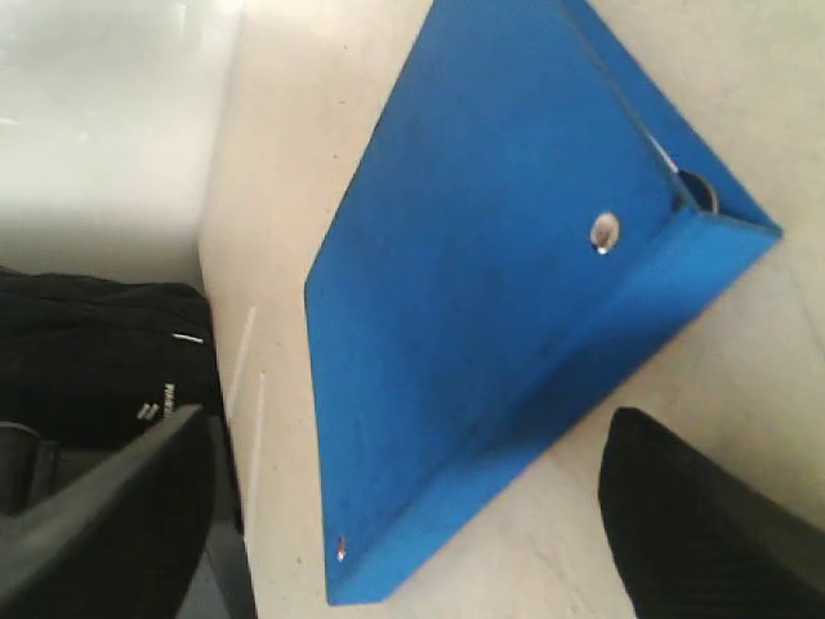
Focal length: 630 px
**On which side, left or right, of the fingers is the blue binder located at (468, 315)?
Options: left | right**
right

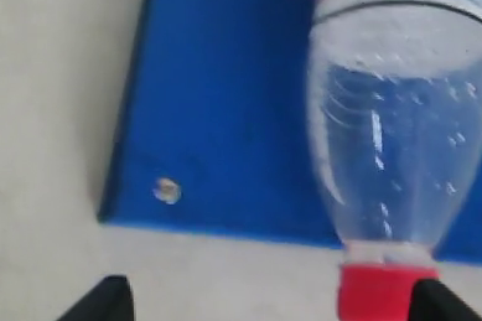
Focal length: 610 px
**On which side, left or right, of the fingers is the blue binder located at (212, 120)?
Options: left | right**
left

